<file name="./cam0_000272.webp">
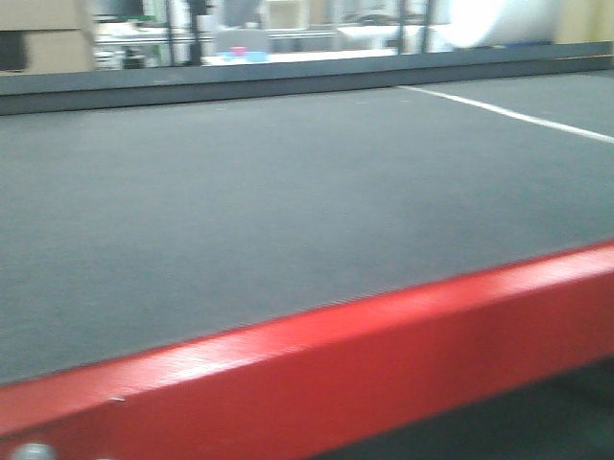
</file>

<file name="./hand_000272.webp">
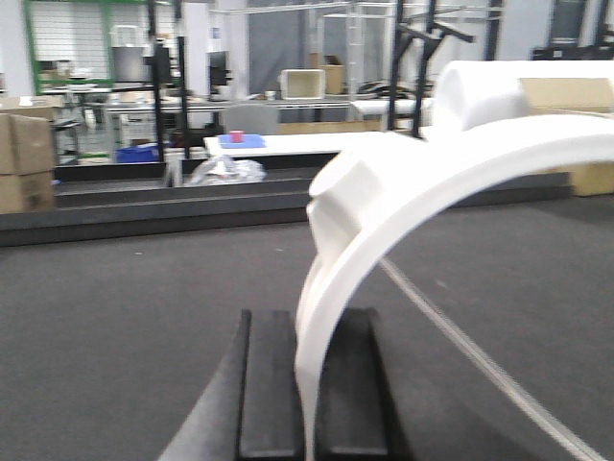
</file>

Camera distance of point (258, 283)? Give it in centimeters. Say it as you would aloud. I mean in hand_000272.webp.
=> ninety-one centimetres
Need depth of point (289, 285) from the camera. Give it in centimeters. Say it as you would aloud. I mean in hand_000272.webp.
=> ninety centimetres
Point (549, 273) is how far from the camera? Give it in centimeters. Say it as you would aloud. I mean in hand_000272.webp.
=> ninety-four centimetres
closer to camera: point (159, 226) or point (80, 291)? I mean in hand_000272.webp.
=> point (80, 291)
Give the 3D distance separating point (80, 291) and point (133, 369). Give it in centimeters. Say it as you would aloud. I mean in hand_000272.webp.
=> twenty-nine centimetres
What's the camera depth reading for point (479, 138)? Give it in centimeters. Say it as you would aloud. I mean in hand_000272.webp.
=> nine centimetres
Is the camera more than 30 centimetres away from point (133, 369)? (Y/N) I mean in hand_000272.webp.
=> Y
